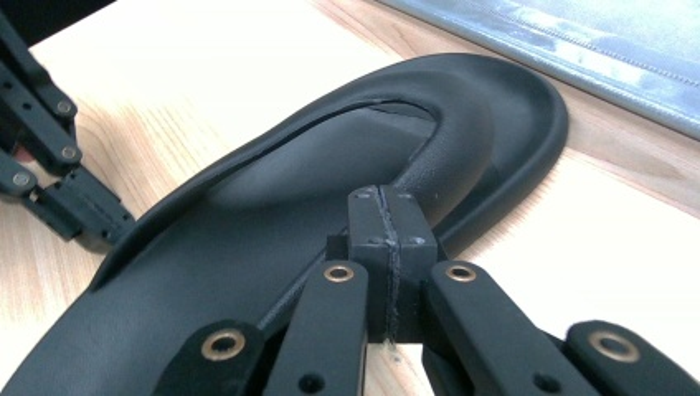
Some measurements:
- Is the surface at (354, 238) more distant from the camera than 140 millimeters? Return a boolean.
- false
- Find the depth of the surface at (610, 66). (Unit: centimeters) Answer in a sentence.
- In camera coordinates, the surface at (610, 66) has a depth of 19.1 centimeters.
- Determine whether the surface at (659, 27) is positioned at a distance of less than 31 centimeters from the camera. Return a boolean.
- true
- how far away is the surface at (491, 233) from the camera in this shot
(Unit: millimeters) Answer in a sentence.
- Relative to the camera, the surface at (491, 233) sits at a depth of 159 millimeters.
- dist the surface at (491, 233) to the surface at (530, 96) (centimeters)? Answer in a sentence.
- Measured in 3D, the distance from the surface at (491, 233) to the surface at (530, 96) is 7.0 centimeters.
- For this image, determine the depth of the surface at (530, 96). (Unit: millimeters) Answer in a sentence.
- From where the picture was taken, the surface at (530, 96) is about 172 millimeters away.
